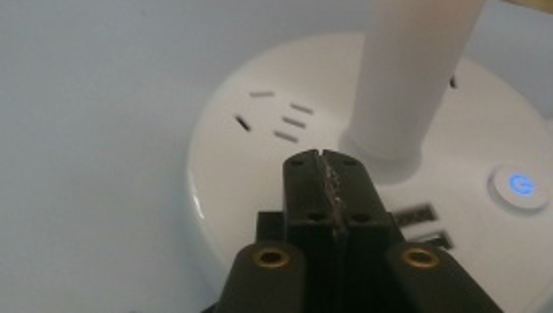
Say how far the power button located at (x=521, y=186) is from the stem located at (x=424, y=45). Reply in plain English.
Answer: Best guess: 5.9 cm.
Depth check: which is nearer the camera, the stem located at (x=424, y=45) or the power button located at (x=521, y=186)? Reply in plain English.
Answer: The stem sits closer.
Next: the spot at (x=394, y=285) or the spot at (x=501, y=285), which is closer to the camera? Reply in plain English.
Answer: That would be the spot at (x=394, y=285).
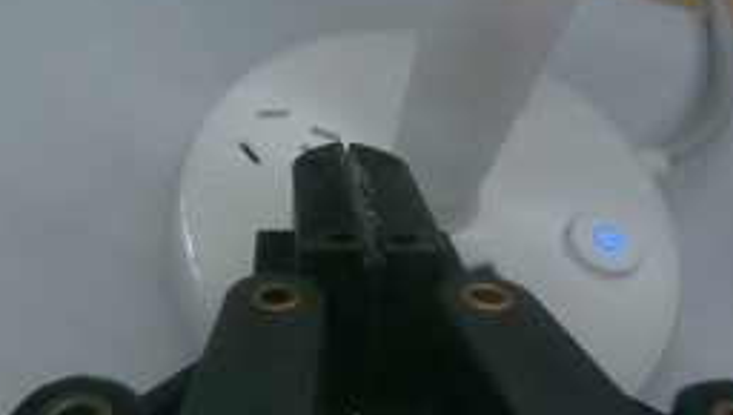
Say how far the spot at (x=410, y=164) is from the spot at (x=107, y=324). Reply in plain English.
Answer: Best guess: 8.5 cm.
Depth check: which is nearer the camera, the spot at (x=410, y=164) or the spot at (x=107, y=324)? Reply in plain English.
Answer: The spot at (x=410, y=164) sits closer.
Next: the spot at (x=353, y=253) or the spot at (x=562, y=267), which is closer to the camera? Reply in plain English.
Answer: That would be the spot at (x=353, y=253).
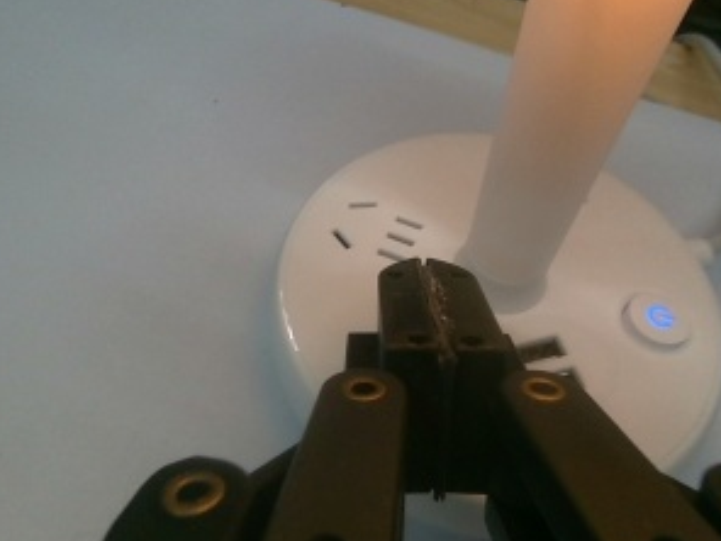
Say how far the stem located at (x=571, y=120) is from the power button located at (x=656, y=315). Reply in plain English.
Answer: Best guess: 6.7 cm.
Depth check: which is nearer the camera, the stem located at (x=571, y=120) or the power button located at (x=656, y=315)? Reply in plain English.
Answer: The stem sits closer.
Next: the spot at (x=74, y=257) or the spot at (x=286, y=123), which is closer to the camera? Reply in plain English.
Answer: That would be the spot at (x=74, y=257).
